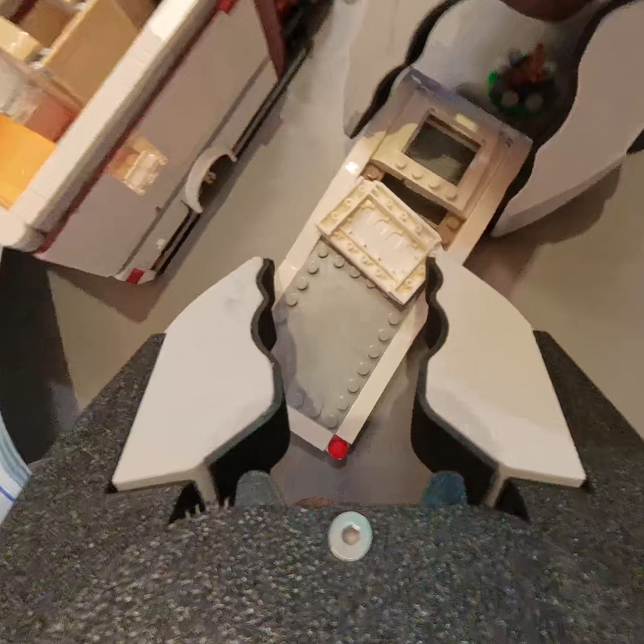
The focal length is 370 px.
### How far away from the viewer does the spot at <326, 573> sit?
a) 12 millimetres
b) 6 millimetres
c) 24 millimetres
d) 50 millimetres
d

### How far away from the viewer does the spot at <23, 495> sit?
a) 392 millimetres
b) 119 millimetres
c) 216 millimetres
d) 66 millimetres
d

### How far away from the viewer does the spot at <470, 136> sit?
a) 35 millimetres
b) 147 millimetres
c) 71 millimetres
b

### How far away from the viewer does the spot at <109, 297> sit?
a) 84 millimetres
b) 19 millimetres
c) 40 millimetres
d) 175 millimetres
d

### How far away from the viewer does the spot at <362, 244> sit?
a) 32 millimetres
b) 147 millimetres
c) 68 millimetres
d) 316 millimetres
b

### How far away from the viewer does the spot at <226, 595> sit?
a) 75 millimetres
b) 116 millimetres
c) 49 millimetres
c

